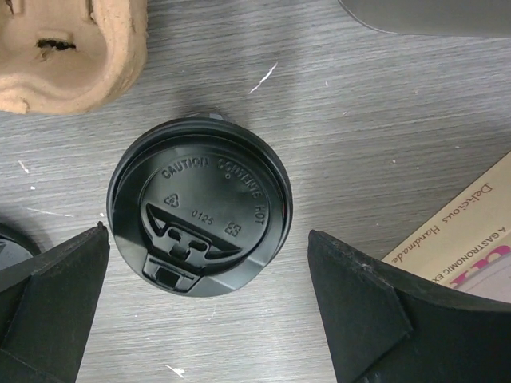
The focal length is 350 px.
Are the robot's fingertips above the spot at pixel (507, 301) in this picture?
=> Yes.
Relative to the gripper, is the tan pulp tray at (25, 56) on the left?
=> Yes.
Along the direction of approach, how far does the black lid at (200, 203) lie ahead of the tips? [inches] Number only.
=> 0.5
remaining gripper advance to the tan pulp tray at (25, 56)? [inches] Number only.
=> 3.4
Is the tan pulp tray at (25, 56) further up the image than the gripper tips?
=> Yes.
